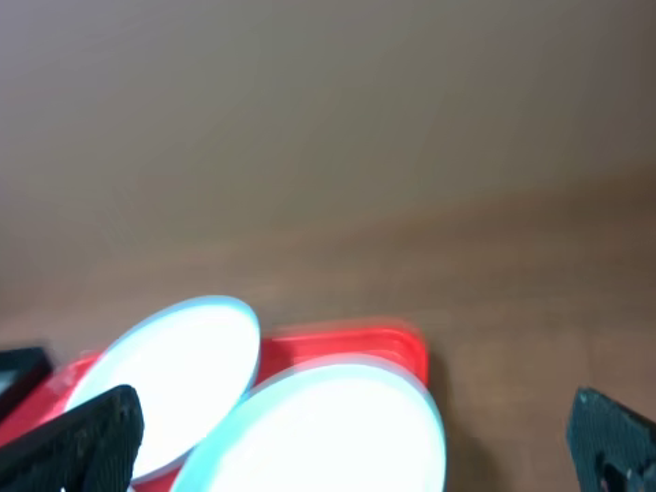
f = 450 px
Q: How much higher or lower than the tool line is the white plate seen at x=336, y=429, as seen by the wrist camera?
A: Down by 0.179 m.
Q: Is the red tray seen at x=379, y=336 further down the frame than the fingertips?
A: No.
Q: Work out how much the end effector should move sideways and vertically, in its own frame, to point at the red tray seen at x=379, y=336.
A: Right by 0.019 m and down by 0.163 m.
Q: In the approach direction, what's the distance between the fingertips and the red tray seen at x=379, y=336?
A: 0.247 m.
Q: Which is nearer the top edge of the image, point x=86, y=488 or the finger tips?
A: The finger tips.
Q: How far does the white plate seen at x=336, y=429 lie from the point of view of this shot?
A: 0.314 m.
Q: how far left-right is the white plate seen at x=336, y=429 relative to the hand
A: Left by 0.014 m.
